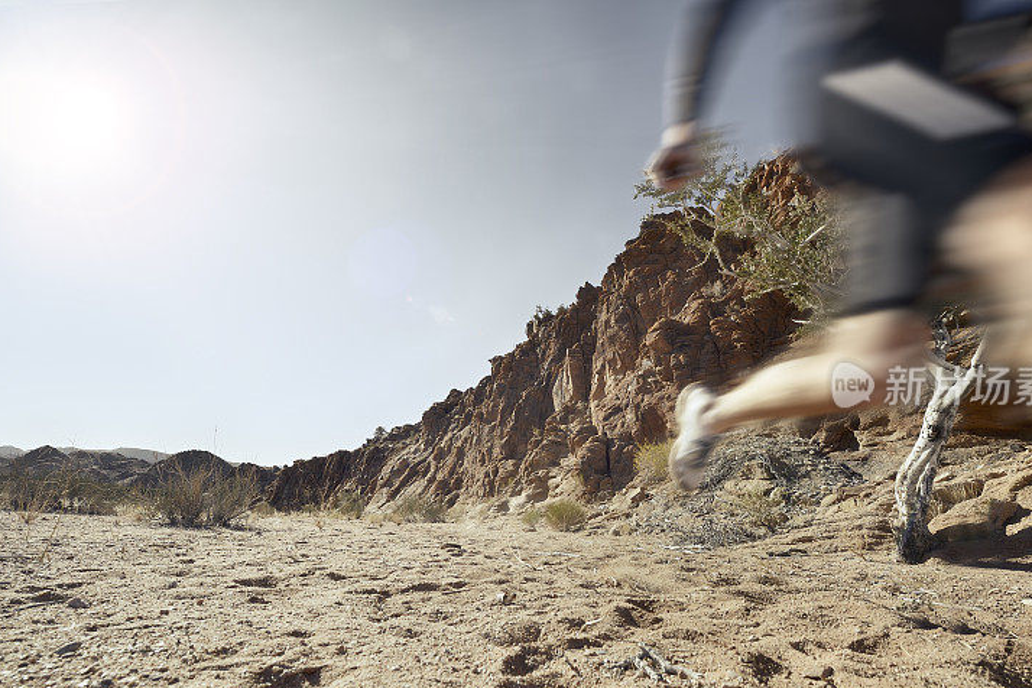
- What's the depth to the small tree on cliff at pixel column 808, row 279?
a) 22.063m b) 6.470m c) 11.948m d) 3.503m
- d) 3.503m
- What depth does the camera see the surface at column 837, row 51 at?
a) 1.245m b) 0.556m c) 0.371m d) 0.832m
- a) 1.245m
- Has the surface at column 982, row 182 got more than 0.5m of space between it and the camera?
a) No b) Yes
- b) Yes
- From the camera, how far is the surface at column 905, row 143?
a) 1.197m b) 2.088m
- a) 1.197m
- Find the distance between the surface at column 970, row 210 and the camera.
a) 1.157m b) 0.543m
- a) 1.157m
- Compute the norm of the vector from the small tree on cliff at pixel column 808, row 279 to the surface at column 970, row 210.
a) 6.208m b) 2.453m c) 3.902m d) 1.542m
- b) 2.453m
